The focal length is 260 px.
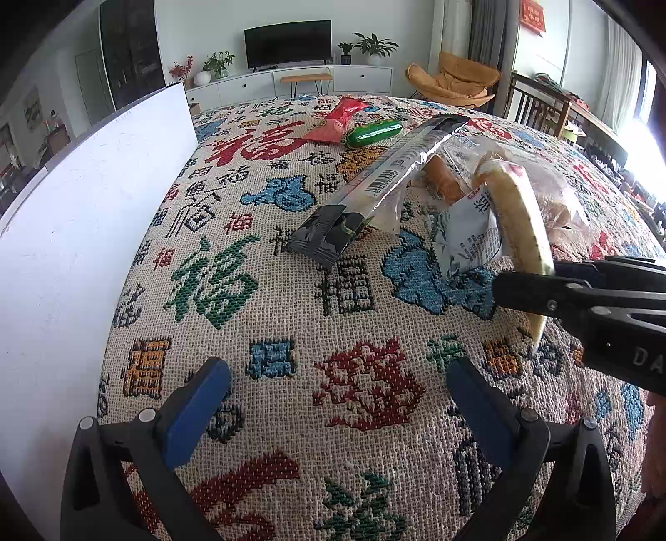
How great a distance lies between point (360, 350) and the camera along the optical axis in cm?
11.8

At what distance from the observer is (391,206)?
0.510 ft

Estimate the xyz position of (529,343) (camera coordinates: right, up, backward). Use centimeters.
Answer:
(11.0, -3.3, -11.4)

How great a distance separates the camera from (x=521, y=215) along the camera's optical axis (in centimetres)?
10.5

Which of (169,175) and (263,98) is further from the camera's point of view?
(263,98)

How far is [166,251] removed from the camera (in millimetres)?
158

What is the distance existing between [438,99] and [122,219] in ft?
6.477

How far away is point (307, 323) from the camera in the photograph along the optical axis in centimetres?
12.6

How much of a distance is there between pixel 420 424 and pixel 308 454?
49 mm

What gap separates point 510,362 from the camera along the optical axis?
11.0cm

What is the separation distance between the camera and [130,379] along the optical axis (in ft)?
0.336

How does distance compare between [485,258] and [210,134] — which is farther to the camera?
[210,134]

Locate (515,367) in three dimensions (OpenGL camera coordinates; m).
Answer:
(0.095, -0.043, -0.108)

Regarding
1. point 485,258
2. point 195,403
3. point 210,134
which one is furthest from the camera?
point 210,134

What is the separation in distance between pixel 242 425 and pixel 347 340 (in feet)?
0.210

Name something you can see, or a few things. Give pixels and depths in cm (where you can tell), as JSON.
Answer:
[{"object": "cracker pack", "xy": [472, 234], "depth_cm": 12.5}, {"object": "white board", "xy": [83, 233]}, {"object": "white cabinet", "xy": [261, 86], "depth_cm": 189.6}, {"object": "television", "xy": [288, 42]}, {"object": "orange chair", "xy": [454, 81], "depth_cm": 146.2}, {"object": "woven tablecloth", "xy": [291, 416], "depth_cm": 9.9}]

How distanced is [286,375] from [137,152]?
0.698ft

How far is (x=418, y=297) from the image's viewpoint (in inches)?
5.31
